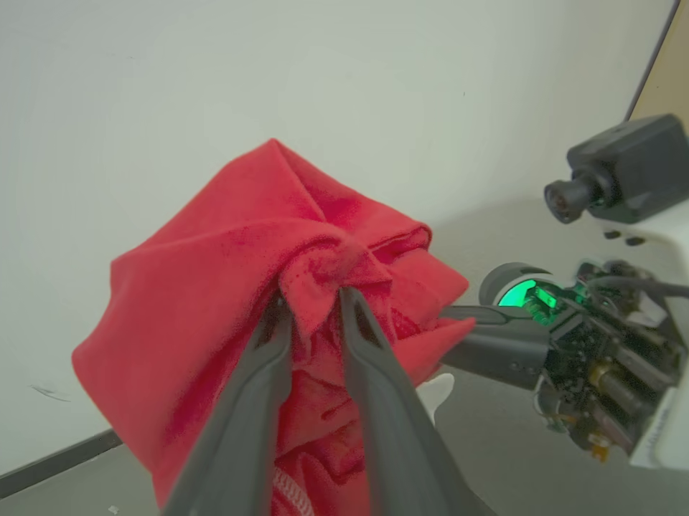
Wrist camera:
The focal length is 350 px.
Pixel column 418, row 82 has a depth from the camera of 64.2cm.
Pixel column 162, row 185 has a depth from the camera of 43.2cm.
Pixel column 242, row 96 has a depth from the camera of 44.8cm.
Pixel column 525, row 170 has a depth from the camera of 114.5cm.
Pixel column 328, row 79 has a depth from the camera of 52.0cm.
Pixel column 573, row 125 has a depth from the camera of 124.3cm.
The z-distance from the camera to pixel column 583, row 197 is 13.1cm.
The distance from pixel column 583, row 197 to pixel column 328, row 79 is 47.4cm.
